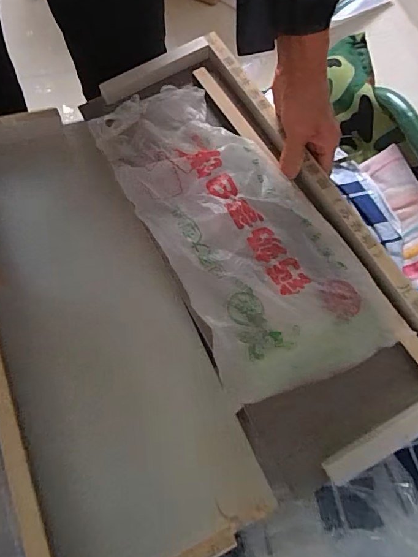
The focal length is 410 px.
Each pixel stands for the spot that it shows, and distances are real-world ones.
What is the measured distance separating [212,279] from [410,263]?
264 millimetres

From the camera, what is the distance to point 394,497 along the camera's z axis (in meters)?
0.44

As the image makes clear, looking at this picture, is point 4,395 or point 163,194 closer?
point 4,395

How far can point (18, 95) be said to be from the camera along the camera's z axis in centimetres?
61.2

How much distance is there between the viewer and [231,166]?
1.448ft

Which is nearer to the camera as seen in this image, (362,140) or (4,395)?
(4,395)

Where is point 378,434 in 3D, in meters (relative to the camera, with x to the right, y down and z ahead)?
(0.153, 0.138, 0.421)

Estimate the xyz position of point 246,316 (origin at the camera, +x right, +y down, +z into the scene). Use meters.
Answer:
(0.032, 0.031, 0.394)

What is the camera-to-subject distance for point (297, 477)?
0.42 metres

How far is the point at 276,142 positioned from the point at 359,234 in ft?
0.47

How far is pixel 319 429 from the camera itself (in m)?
0.44

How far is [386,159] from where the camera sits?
548 millimetres

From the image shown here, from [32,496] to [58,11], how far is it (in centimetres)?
58.9

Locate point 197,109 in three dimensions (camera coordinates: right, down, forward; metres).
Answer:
(-0.016, -0.212, 0.487)

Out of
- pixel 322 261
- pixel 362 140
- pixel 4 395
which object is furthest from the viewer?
pixel 362 140

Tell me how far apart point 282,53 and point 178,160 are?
0.16m

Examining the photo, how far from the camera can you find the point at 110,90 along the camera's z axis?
19.84 inches

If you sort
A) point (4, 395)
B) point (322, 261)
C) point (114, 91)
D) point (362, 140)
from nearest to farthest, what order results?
1. point (4, 395)
2. point (322, 261)
3. point (114, 91)
4. point (362, 140)

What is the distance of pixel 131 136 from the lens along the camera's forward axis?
463mm

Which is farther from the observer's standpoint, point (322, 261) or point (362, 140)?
point (362, 140)

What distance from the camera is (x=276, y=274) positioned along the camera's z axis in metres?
0.40

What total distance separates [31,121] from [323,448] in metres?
0.49

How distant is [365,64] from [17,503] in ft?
2.13
